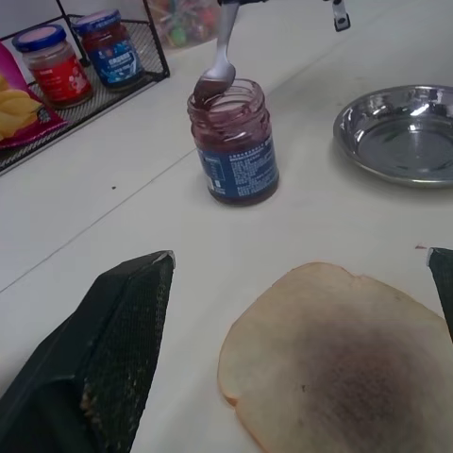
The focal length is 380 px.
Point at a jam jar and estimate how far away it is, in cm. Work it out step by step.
Pixel: (230, 123)
Edges: (222, 94), (253, 203)
Apparent size = sqrt((253 - 222)**2 + (203 - 94)**2) = 113 px
Actual size ~ 8.2 cm
Distance = focal length * actual size / apparent size = 380 * 8.2 / 113 = 27.6 cm
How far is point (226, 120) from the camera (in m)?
0.25
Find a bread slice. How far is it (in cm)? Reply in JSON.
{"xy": [338, 365], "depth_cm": 17.9}
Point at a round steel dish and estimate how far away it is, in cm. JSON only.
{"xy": [415, 136], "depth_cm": 31.7}
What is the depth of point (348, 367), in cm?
17.8
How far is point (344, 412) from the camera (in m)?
0.16
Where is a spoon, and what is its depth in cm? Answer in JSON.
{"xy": [218, 77], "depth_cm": 25.0}
